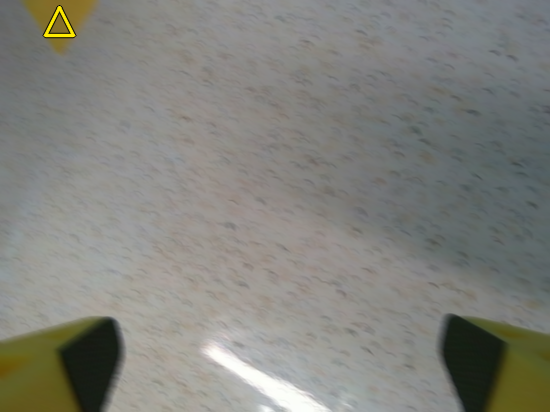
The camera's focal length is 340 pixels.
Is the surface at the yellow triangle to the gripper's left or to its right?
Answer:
left
